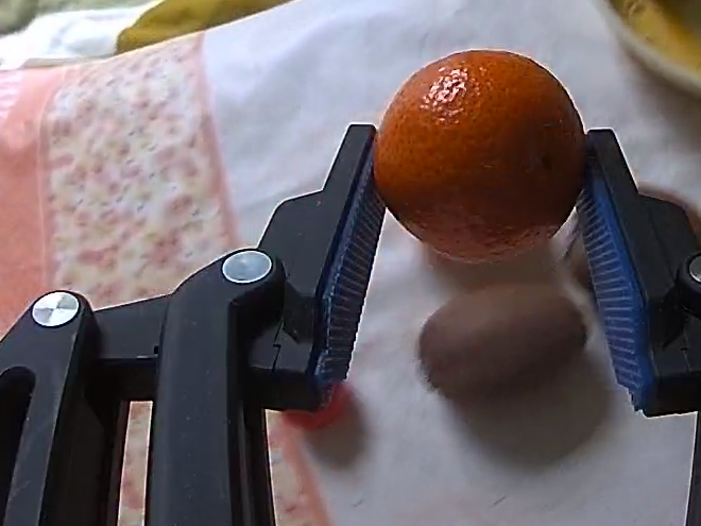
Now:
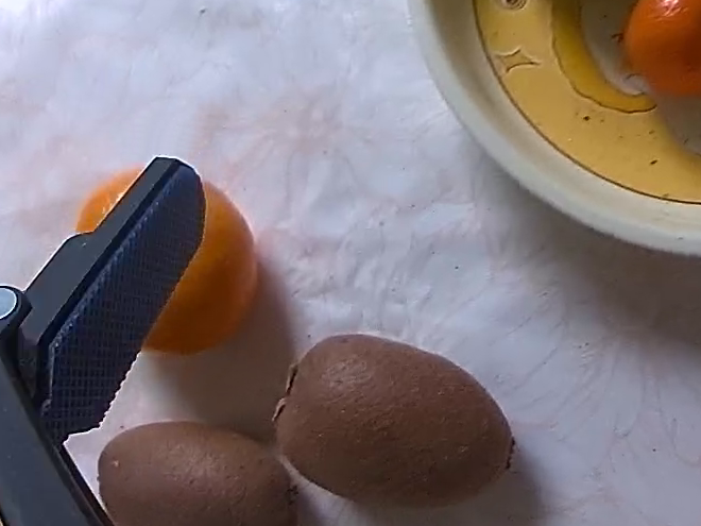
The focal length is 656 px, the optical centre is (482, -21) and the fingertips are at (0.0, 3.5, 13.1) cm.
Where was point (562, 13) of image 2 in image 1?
[668, 12]
